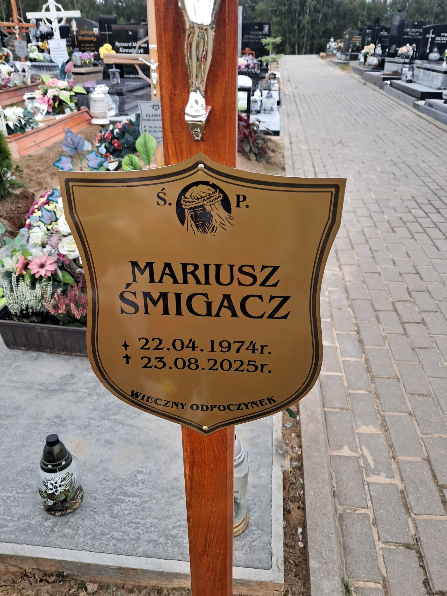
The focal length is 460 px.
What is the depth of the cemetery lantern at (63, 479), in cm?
128.7
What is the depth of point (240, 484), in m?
1.145
